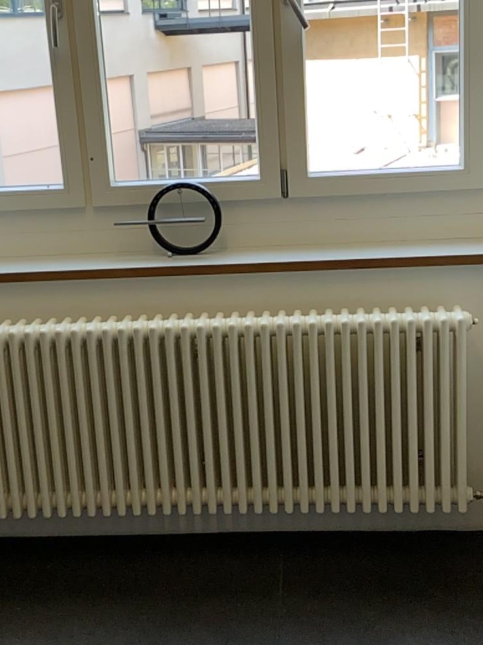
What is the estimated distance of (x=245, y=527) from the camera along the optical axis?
3275 millimetres

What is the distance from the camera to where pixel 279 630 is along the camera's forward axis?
9.11ft

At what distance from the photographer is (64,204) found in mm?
3260

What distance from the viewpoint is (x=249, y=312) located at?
3107 millimetres

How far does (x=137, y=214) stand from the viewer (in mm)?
3240

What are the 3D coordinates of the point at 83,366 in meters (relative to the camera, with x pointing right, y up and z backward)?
(-0.46, -0.13, -3.04)

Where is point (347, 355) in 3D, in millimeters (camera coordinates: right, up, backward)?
(304, -95, -2993)

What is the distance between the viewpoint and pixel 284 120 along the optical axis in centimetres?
311

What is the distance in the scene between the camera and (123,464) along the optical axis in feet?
10.3

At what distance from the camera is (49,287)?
317 centimetres

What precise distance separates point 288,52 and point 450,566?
1566mm

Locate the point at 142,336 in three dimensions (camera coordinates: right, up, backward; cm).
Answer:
(-29, -4, -301)

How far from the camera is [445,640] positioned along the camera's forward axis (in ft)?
8.85
